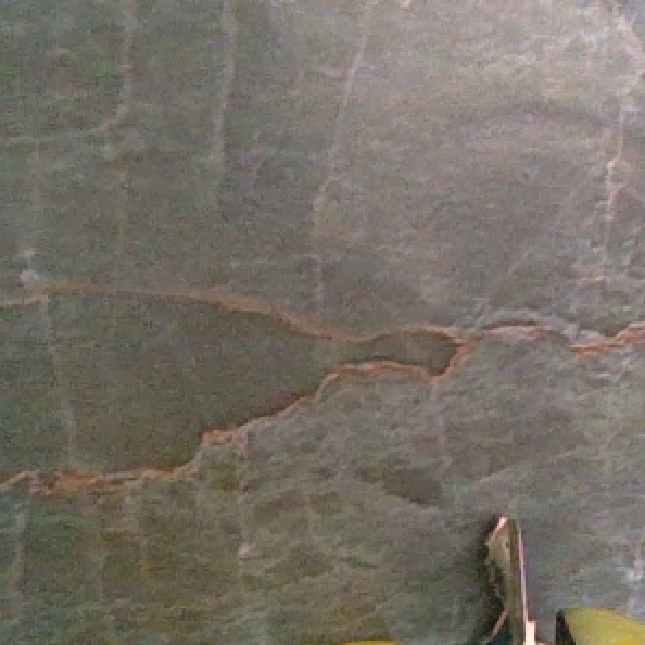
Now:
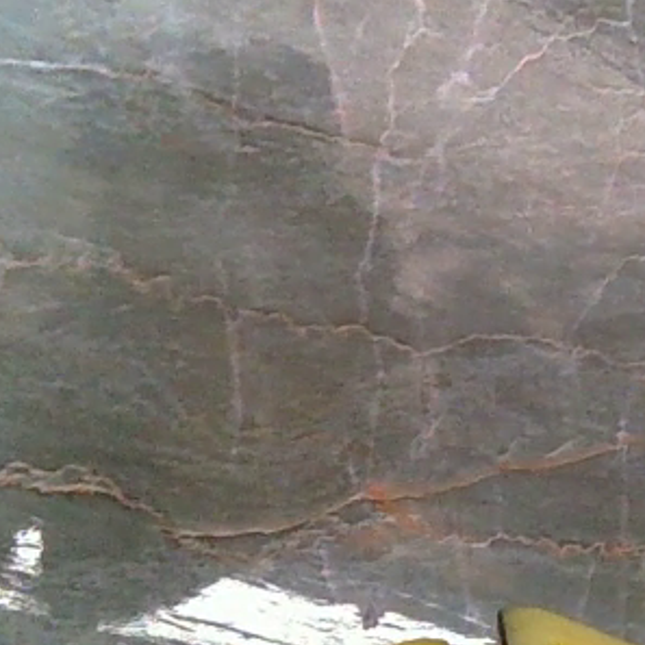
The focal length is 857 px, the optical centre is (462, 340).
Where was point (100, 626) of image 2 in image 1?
out of view
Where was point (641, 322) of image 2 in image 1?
[28, 54]
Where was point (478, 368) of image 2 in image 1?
out of view
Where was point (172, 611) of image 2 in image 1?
out of view
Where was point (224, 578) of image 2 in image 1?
out of view
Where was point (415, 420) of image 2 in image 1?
out of view
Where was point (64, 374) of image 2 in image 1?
out of view
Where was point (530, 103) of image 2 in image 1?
out of view
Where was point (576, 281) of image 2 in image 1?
out of view
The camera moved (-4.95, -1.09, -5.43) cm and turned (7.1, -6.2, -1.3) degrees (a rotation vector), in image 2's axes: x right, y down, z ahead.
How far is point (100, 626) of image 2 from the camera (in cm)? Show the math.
Same point in image 1: out of view, so can't triangulate
Estimated depth: about 10.9 cm
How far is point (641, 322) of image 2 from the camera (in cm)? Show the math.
Same point in image 1: (28, 54)
Lens distortion: small
Corrected for the turn = (28, 54) rotated by (-7.1, 6.2, 1.3) degrees = (155, 170)
Shift in x = 155 - 641 = -486 px
Pixels from centre = 155 - 462 = -307 px
Depth = (focal length * move right - pixels from centre * move ahead) / shift = (857 * (-4.95) - (-307) * (-5.43)) / (-486) = (-4242.15 - 1667.01) / (-486) = -5909.16 / (-486) = 12.2 cm
